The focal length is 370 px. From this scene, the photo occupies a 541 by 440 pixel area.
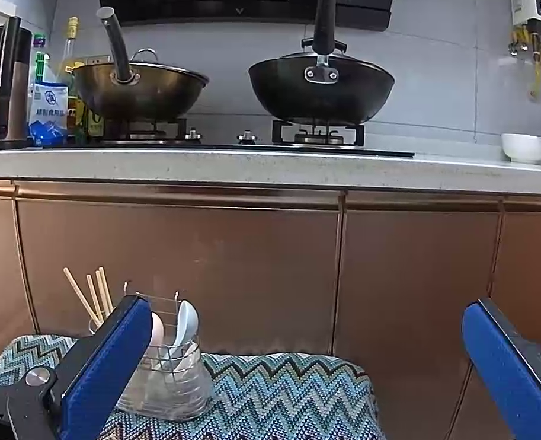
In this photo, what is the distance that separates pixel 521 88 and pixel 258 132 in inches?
38.48

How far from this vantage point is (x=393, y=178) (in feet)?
1.74

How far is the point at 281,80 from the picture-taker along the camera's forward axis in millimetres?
683

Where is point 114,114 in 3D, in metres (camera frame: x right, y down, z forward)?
(-0.364, -0.234, 0.764)

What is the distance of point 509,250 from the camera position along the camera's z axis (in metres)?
0.57

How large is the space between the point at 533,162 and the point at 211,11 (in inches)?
43.93

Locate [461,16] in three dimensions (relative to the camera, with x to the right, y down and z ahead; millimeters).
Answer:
(650, -700, 995)

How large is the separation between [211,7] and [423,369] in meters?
1.09

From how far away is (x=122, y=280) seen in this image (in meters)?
0.58

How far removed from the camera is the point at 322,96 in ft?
2.21

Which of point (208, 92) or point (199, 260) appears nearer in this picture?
point (199, 260)

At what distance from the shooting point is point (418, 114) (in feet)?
3.54

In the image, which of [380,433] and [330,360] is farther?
[330,360]

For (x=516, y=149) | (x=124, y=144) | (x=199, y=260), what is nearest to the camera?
(x=199, y=260)

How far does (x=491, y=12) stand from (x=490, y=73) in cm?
24.3

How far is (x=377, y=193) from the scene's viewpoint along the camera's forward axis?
545mm

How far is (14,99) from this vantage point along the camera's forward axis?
595 mm
